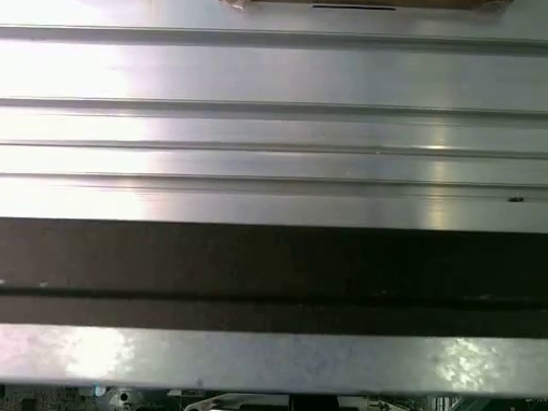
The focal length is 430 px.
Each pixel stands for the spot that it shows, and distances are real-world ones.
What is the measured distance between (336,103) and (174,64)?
9.0 centimetres

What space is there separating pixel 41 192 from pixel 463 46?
24.3cm

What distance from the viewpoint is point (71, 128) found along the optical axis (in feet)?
0.780

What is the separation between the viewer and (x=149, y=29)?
0.239m

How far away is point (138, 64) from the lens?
0.238m

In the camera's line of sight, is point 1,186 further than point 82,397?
Yes

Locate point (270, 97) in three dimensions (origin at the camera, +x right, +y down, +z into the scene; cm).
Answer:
(-0.2, -5.8, 23.5)

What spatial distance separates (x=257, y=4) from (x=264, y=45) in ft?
0.074

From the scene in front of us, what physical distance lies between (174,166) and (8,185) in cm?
9.1

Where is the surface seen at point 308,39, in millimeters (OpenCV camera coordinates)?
(19, -90, 237)

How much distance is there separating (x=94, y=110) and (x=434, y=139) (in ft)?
0.611

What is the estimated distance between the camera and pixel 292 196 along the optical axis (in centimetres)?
23.3

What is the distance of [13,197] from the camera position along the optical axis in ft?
0.770

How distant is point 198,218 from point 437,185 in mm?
131

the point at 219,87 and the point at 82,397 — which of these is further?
the point at 219,87

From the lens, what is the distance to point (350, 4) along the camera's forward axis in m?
0.237

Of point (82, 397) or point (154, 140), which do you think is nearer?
point (82, 397)

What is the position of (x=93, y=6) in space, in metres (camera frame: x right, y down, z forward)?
(-0.099, -0.108, 0.241)

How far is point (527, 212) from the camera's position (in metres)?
0.227

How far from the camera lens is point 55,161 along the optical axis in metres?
0.237

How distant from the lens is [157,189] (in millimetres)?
235
